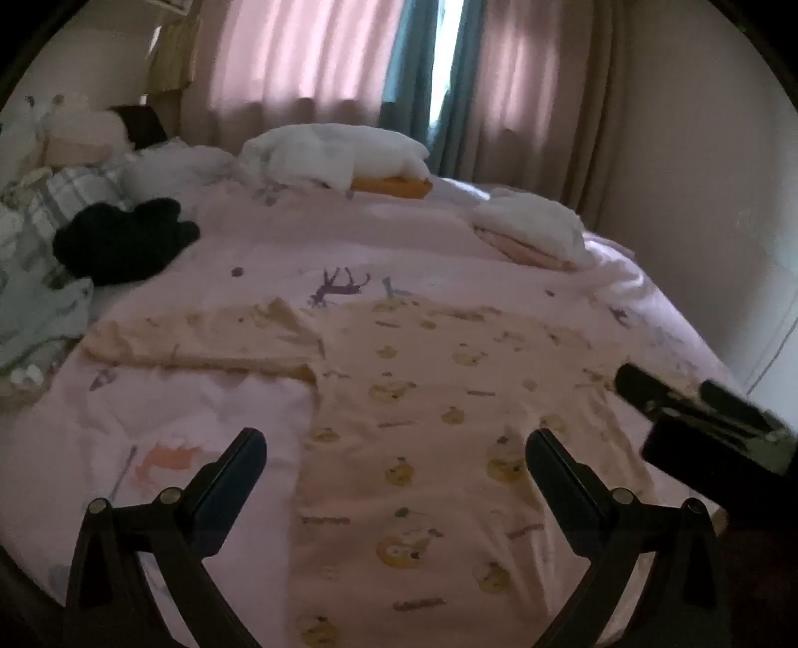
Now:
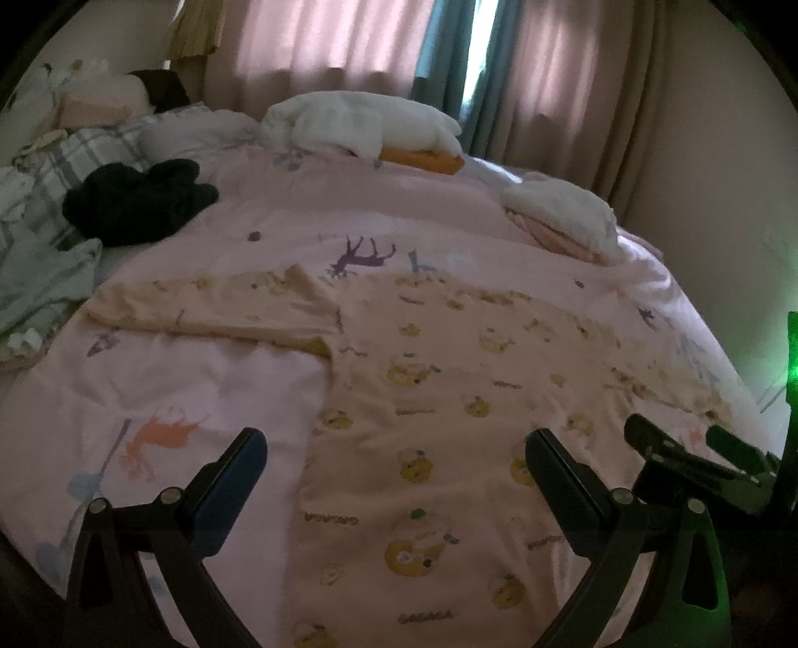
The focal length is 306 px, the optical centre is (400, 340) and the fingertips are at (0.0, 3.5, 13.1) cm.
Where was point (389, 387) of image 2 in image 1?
[371, 404]
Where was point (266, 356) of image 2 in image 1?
[256, 383]
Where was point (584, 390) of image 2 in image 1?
[556, 392]
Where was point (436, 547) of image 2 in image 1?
[422, 540]
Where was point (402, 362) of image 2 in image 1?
[381, 381]
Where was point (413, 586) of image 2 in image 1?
[404, 577]
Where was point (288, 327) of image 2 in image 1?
[274, 356]
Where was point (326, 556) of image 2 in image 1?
[324, 554]
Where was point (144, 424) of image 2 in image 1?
[150, 450]
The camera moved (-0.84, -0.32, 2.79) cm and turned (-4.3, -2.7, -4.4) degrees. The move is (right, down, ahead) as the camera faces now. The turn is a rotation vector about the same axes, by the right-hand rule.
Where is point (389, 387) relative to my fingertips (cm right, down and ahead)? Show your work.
In image 1: (371, 404)
Lens distortion: small
Corrected for the turn = (371, 404) rotated by (4.3, 2.7, 4.4) degrees = (382, 378)
Shift in y = 378 - 387 = -9 px, too small to triangulate
Depth by eye ≈ 25.1 cm
Right of the camera = (x - centre x) · depth / focal length = (389 - 400) · 25.1 / 306 = -0.9 cm
Down from the camera = (y - centre y) · depth / focal length = (387 - 340) · 25.1 / 306 = 3.9 cm
From the fingertips = (right, down, depth) - fingertips = (-0.9, 3.9, 25.1) - (0.0, 3.5, 13.1) = (-0.9, 0.4, 12.0) cm
Would closing now pinch that exact spot? no
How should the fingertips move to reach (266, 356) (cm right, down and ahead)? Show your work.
In image 1: (256, 383)
Lens distortion: small
Corrected for the turn = (256, 383) rotated by (4.3, 2.7, 4.4) degrees = (272, 349)
Shift in y = 349 - 356 = -7 px, too small to triangulate
Depth by eye ≈ 25.4 cm
Right of the camera ≈ -12.0 cm
Down from the camera ≈ 1.4 cm
From the fingertips = (right, down, depth) - fingertips = (-12.0, 1.4, 25.4) - (0.0, 3.5, 13.1) = (-12.0, -2.1, 12.3) cm
Would closing now pinch that exact spot? no
